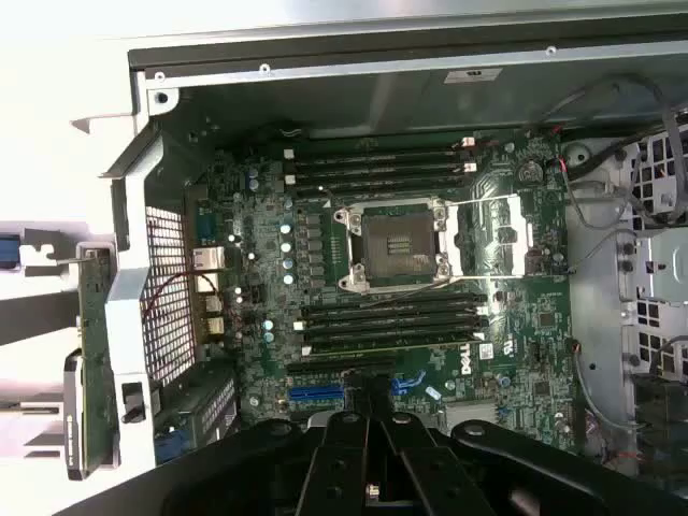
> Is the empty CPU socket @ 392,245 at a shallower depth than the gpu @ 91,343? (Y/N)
N
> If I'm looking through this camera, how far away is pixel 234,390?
~34.4 cm
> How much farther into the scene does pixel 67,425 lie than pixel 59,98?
~9.0 cm
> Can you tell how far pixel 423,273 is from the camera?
~35.0 cm
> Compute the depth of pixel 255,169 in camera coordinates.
~34.5 cm
